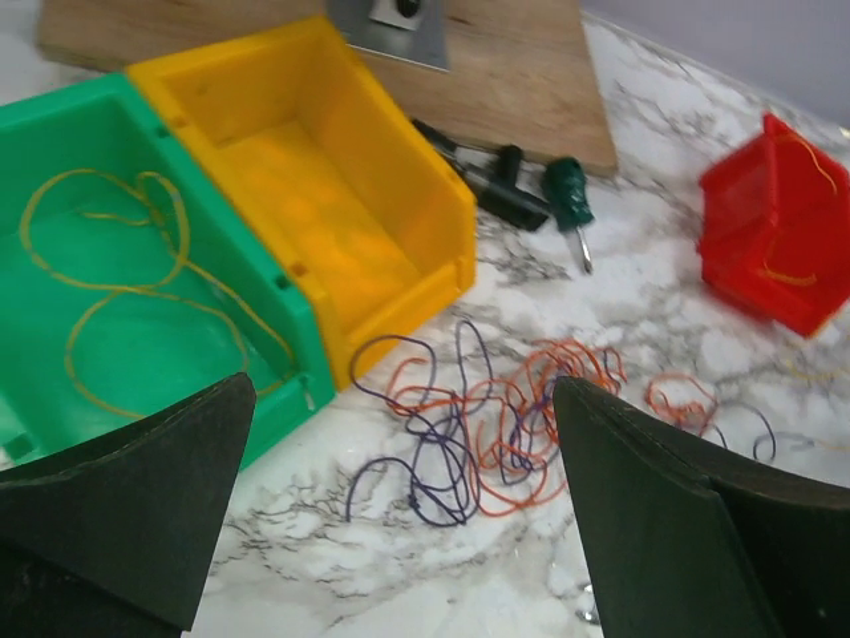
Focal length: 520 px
- claw tip to the green bin at pixel (53, 120) distance: 20.1cm
